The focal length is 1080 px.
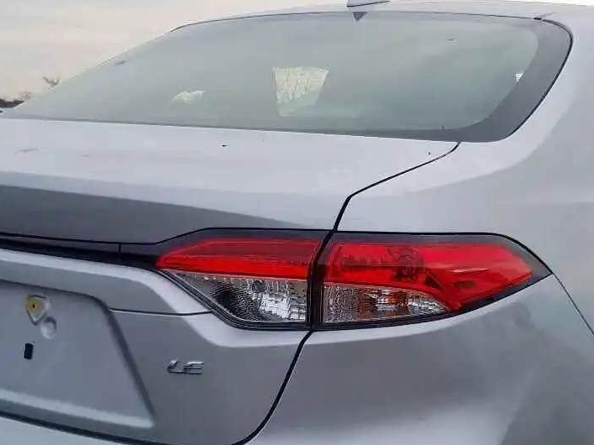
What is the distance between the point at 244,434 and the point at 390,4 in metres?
1.65

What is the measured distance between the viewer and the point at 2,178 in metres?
2.03

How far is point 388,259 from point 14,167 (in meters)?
0.75

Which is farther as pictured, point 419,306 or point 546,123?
point 546,123

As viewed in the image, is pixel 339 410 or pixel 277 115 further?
pixel 277 115

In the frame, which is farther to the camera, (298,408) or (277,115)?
(277,115)

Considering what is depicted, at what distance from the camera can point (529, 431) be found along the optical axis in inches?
72.1

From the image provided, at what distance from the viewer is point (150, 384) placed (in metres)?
1.82

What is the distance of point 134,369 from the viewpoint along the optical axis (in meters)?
1.84

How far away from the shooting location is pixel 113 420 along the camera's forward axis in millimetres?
1859

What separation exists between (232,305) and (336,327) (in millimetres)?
176

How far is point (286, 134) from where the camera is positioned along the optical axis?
217cm

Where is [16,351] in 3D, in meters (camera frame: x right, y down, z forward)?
(-0.52, 0.24, 2.00)

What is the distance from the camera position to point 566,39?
8.33ft

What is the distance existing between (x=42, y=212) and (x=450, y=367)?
0.77 metres

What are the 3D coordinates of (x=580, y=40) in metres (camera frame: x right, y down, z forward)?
(0.66, -0.42, 2.53)

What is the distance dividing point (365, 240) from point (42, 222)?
591 mm

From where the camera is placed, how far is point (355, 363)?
68.5 inches

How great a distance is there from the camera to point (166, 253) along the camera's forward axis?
1.81 meters

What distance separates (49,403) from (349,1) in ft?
5.48

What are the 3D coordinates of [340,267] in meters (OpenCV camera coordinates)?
(0.07, 0.07, 1.74)
